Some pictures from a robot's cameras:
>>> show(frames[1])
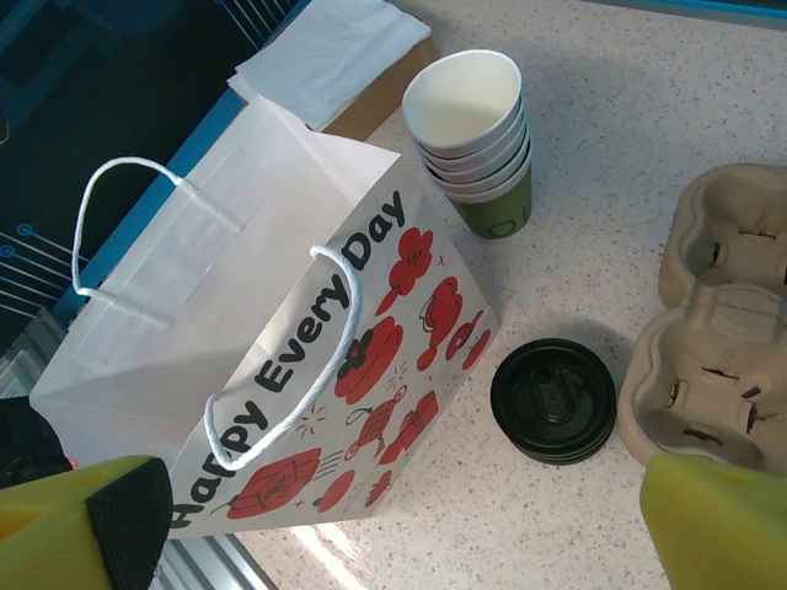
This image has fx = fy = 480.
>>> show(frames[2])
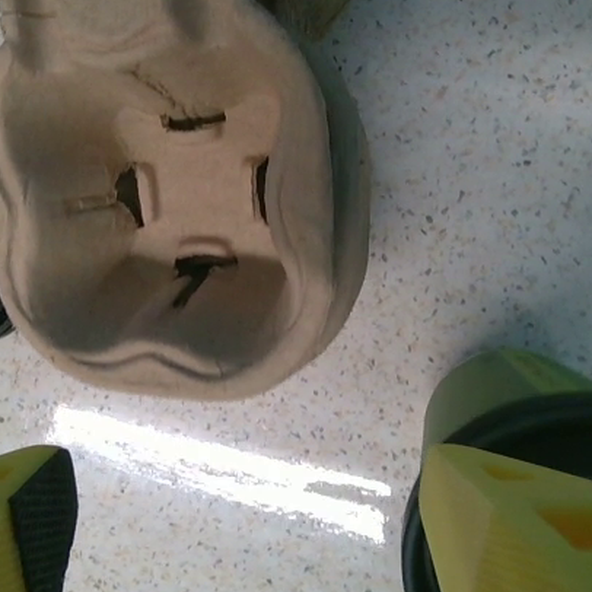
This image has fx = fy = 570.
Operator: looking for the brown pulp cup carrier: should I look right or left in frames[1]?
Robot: Right.
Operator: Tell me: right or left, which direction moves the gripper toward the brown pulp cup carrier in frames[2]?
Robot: Left.
